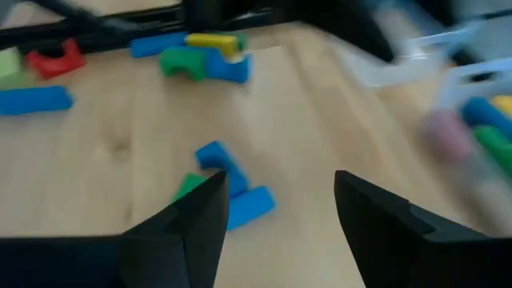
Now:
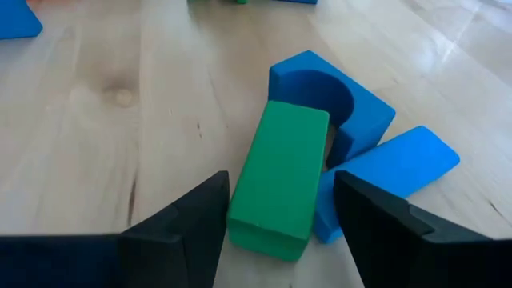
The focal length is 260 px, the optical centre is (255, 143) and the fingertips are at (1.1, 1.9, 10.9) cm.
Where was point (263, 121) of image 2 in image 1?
[186, 186]
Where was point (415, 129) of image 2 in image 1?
[259, 187]
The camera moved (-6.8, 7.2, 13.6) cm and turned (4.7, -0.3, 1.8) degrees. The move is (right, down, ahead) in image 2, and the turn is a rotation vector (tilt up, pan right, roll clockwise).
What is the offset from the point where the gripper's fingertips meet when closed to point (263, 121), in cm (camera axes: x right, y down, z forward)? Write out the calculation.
Same point in image 1: (186, 186)
Lens distortion: small
Corrected for the turn = (186, 186) rotated by (-4.7, 0.3, -1.8) degrees = (188, 210)
Disparity in y = 210 - 121 = 89 px
Pixels from centre = 210 - 143 = 67 px
Depth = (focal length · move down - pixels from centre · move ahead) / disparity = (260 · 7.2 - 67 · 13.6) / 89 = (1872 - 911.2) / 89 = 960.8 / 89 = 10.8 cm
Right of the camera = (x - centre x) · depth / focal length = (263 - 255) · 10.8 / 260 = 0.3 cm
Down from the camera = (y - centre y) · depth / focal length = (121 - 143) · 10.8 / 260 = -0.9 cm
Offset = (right, down, depth) - fingertips = (0.3, -0.9, 10.8) - (1.1, 1.9, 10.9) = (-0.8, -2.8, -0.1) cm
Is that point where the fingertips would close? no
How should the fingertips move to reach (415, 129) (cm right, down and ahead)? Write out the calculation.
Same point in image 1: (259, 187)
Lens distortion: small
Corrected for the turn = (259, 187) rotated by (-4.7, 0.3, -1.8) degrees = (262, 209)
Disparity in x = 262 - 415 = -153 px
Pixels from centre = 262 - 255 = 7 px
Depth = (focal length · move right - pixels from centre · move ahead) / disparity = (260 · (-6.8) - 7 · 13.6) / (-153) = (-1768 - 95.2) / (-153) = -1863.2 / (-153) = 12.2 cm
Right of the camera = (x - centre x) · depth / focal length = (415 - 255) · 12.2 / 260 = 7.5 cm
Down from the camera = (y - centre y) · depth / focal length = (129 - 143) · 12.2 / 260 = -0.7 cm
Offset = (right, down, depth) - fingertips = (7.5, -0.7, 12.2) - (1.1, 1.9, 10.9) = (6.4, -2.6, 1.3) cm
Is that point where the fingertips would close? no
